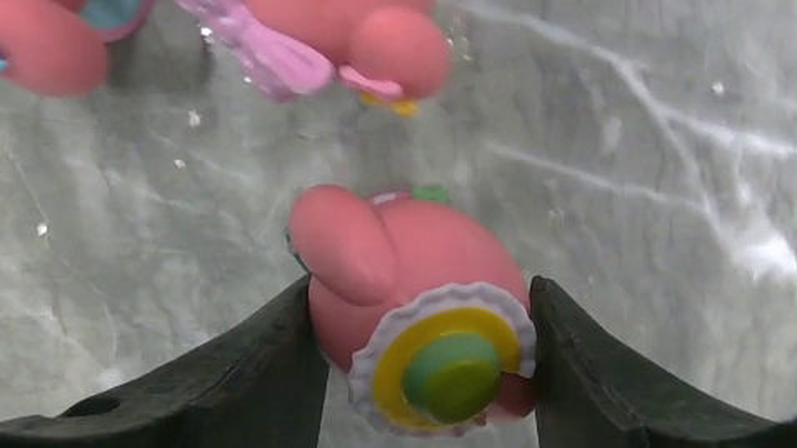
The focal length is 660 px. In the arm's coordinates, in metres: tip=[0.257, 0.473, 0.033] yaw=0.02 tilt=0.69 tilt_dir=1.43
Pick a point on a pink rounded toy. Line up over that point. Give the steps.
Pink rounded toy: pixel (419, 295)
Going straight down, the gripper lands at: (429, 290)
Offset right in the image ≈ -0.005 m
Offset up in the image ≈ 0.010 m
Image right, in the arm's axes = (cos(yaw), sin(yaw)) = (cos(0.02), sin(0.02)) = (1.000, 0.020)
Image up, in the arm's axes = (-sin(yaw), cos(yaw)) = (-0.020, 1.000)
Move = offset right × image right + offset up × image up = -0.005 × (1.000, 0.020) + 0.010 × (-0.020, 1.000) = (-0.005, 0.010) m
Goal = tip + move = (0.257, 0.473) + (-0.005, 0.010) = (0.252, 0.483) m
Length of the move = √((-0.005)² + 0.010²) = 0.011 m
Lined up already (within 0.02 m)? 0.011 < 0.02, so yes
